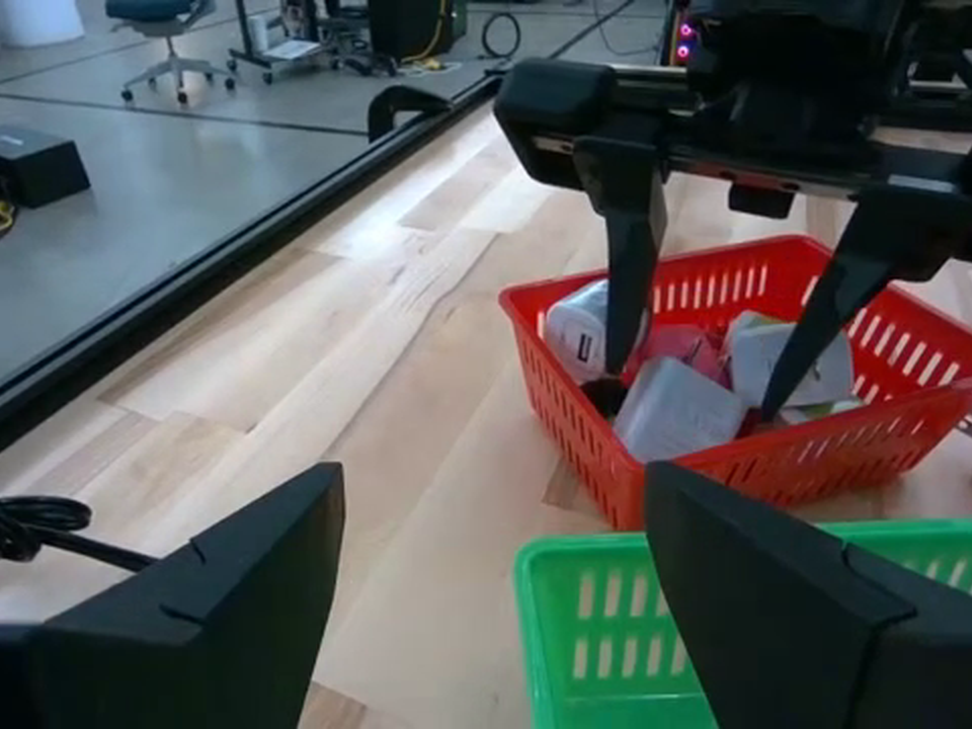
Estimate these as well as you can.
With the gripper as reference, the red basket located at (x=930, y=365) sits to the right.
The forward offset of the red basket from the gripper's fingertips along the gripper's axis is 5.4 in.
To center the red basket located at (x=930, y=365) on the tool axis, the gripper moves 7.0 in right and 1.1 in down.
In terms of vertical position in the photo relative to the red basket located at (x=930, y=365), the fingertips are further down.
